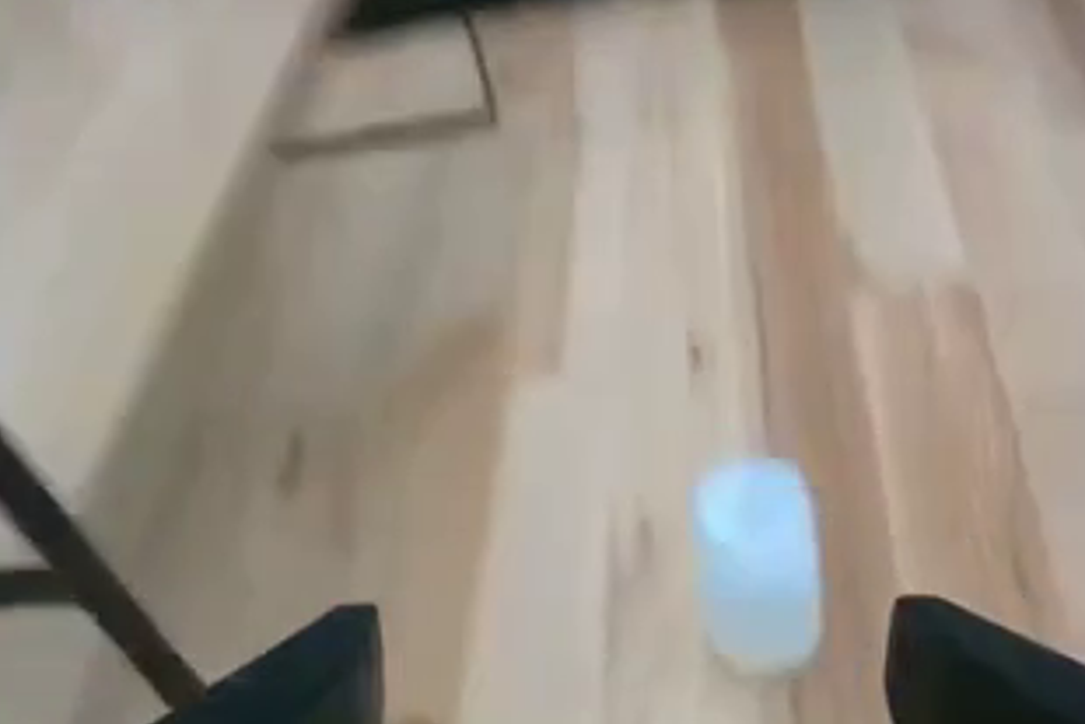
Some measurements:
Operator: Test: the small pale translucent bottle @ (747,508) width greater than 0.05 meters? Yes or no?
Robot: no
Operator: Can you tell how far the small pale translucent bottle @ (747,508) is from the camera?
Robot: 0.289 meters from the camera.
